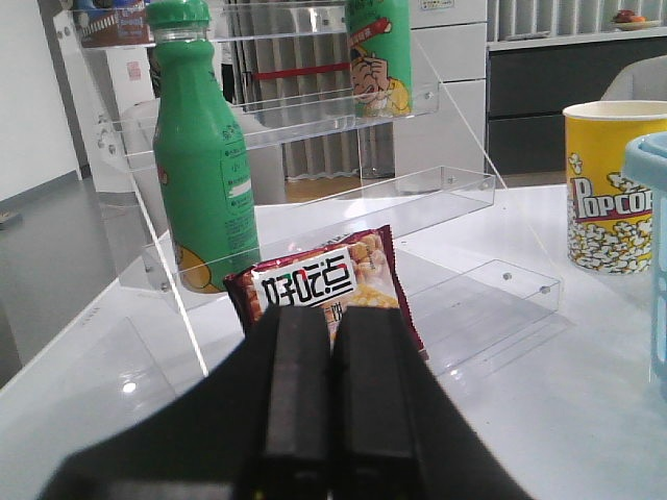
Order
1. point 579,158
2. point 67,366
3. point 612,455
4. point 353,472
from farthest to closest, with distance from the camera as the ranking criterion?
point 579,158
point 67,366
point 612,455
point 353,472

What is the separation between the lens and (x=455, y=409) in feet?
0.269

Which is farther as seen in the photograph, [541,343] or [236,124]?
[541,343]

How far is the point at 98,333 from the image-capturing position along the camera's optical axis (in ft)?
1.823

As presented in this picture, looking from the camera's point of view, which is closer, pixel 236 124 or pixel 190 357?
pixel 236 124

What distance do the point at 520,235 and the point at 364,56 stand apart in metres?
0.348

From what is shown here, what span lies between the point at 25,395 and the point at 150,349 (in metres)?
0.110

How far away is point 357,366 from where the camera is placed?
0.090 meters

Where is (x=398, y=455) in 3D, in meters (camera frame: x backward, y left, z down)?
(-0.070, -0.009, 0.031)

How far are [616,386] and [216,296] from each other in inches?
12.51

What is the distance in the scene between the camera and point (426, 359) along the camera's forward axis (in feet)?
1.442

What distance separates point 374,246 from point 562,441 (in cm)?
18.9

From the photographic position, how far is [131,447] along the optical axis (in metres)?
0.064

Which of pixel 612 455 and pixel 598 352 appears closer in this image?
pixel 612 455

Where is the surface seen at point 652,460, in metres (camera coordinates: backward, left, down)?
(-0.330, -0.205, 0.151)

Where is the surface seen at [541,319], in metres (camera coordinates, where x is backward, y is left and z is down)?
(-0.504, -0.203, 0.091)

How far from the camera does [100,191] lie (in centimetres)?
50.9

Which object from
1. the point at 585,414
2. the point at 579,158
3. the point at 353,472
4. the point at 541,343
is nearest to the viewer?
the point at 353,472

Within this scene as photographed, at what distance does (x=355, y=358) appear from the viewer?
92 mm

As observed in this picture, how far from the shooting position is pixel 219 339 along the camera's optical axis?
525 mm

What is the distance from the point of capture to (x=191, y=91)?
1.160 feet

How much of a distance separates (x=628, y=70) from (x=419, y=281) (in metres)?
1.347

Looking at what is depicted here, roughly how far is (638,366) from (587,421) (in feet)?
0.298
